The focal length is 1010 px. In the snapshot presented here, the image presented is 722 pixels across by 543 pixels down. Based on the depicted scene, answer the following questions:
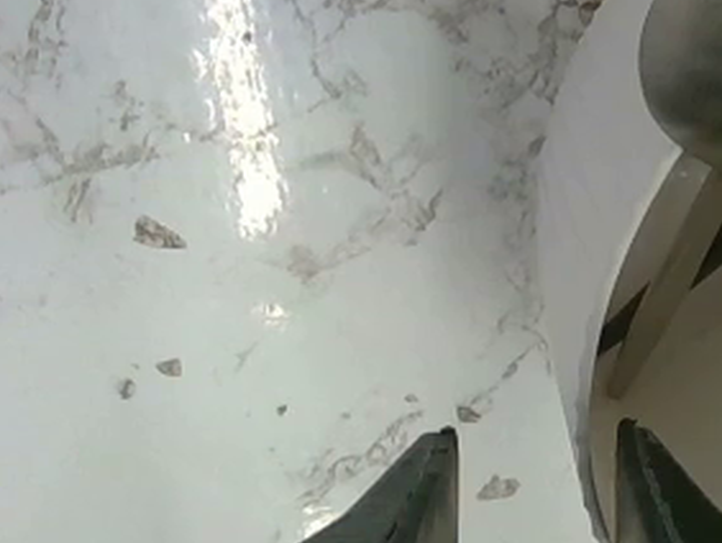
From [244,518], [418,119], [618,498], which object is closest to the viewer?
[618,498]

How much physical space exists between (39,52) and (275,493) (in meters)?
0.116

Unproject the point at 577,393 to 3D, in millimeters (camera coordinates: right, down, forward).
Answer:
(28, 16, 128)

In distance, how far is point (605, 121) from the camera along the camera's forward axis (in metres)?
0.140

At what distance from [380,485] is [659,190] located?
48 mm

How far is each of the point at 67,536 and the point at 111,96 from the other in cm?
11.8

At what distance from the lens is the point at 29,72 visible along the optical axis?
0.215m

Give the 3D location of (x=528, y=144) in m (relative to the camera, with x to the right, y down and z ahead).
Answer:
(0.036, -0.027, 0.214)

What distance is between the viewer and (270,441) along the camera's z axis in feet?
0.828

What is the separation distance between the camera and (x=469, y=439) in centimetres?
25.0

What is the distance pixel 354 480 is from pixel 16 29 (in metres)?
0.126

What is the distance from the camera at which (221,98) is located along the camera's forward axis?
0.215m

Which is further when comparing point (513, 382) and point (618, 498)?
point (513, 382)

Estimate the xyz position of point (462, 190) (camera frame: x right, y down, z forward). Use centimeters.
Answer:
(2.2, -1.7, 22.0)

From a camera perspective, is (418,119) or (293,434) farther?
(293,434)

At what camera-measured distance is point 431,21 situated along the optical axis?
20.5cm

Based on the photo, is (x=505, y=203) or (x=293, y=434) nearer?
(x=505, y=203)

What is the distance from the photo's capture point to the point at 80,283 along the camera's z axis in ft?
0.771

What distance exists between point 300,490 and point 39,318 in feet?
0.242

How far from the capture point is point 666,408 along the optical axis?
0.585ft

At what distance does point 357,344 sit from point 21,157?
80 mm

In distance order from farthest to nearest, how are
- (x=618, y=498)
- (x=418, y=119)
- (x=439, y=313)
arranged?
1. (x=439, y=313)
2. (x=418, y=119)
3. (x=618, y=498)

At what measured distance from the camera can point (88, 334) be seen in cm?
24.1
